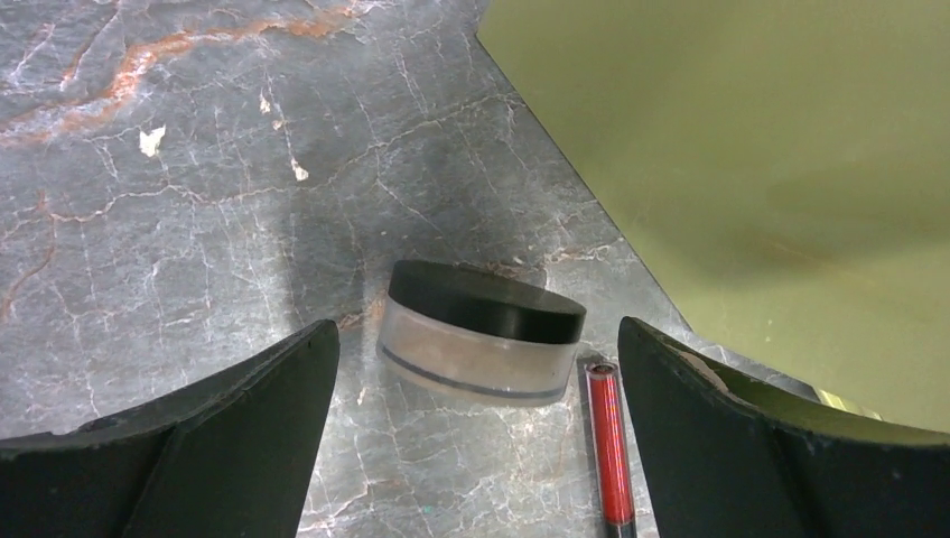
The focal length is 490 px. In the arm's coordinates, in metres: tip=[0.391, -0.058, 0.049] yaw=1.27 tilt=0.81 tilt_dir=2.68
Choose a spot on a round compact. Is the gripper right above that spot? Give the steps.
Round compact: at (480, 333)
Going straight down, the gripper lands at: (476, 330)
Error right in the image ≈ -0.003 m
Error up in the image ≈ 0.003 m
Image right, in the arm's axes = (cos(yaw), sin(yaw)) = (cos(1.27), sin(1.27)) = (0.296, 0.955)
Image up, in the arm's axes = (-sin(yaw), cos(yaw)) = (-0.955, 0.296)
Move = error right × image right + error up × image up = -0.003 × (0.296, 0.955) + 0.003 × (-0.955, 0.296) = (-0.004, -0.002) m
New position = tip + move = (0.391, -0.058) + (-0.004, -0.002) = (0.387, -0.060) m
Distance to move = √((-0.004)² + (-0.002)²) = 0.004 m
Lined up (within 0.02 m)? 0.004 < 0.02, so yes
